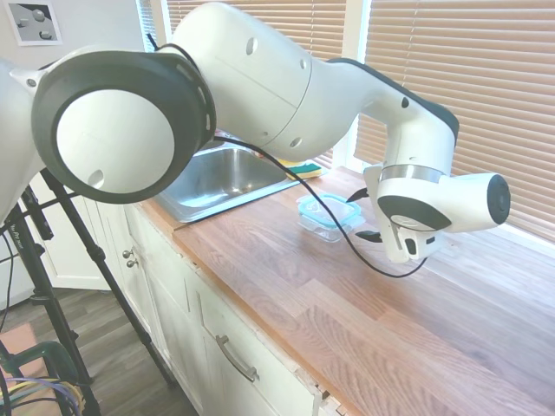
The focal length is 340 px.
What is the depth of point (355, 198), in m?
0.74
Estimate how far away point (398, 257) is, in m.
0.64
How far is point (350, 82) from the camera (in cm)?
34.8
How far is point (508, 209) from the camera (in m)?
0.46
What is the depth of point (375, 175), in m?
0.65
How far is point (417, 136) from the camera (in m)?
0.47
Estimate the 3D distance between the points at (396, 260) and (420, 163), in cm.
25.0
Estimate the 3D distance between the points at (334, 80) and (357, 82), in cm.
4.8
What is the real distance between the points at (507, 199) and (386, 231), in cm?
23.0
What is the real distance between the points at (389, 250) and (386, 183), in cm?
23.2
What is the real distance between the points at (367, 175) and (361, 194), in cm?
5.7
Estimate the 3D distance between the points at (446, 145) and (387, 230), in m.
0.23
